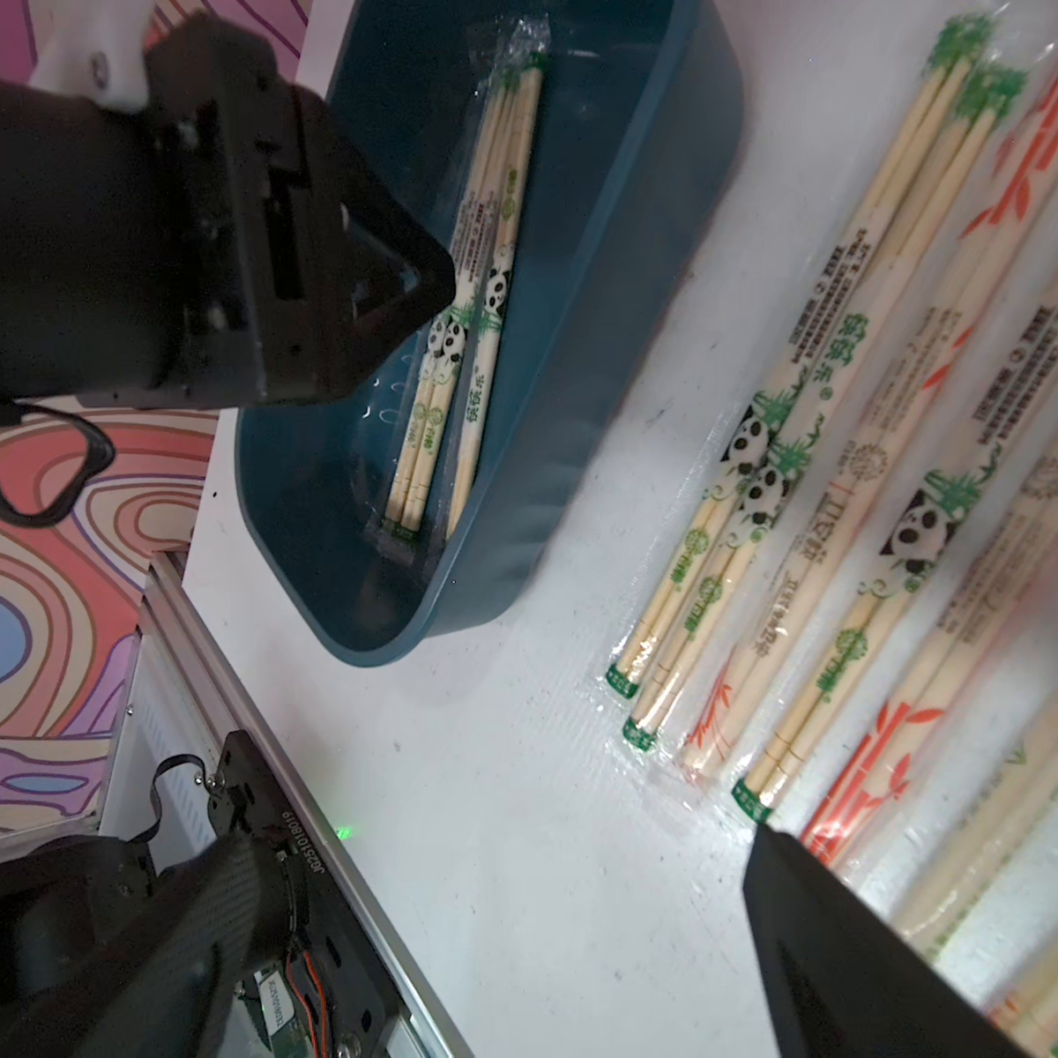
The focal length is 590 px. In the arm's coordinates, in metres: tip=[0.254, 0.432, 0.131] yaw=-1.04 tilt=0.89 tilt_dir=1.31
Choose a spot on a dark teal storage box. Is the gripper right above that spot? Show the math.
Dark teal storage box: pixel (638, 130)
Where the gripper would land: (760, 747)
Gap right in the picture ~ -0.002 m
Gap up in the picture ~ 0.153 m
Picture right, in the arm's axes = (cos(yaw), sin(yaw)) = (cos(-1.04), sin(-1.04)) = (0.506, -0.862)
Picture up, in the arm's axes = (-sin(yaw), cos(yaw)) = (0.862, 0.506)
Move = gap right * picture right + gap up * picture up = -0.002 * (0.506, -0.862) + 0.153 * (0.862, 0.506) = (0.131, 0.079) m
New position = tip + move = (0.254, 0.432) + (0.131, 0.079) = (0.385, 0.511) m
Length of the move = sqrt(0.131**2 + 0.079**2) = 0.153 m
Lined up (within 0.02 m)? 0.153 >= 0.02, so no
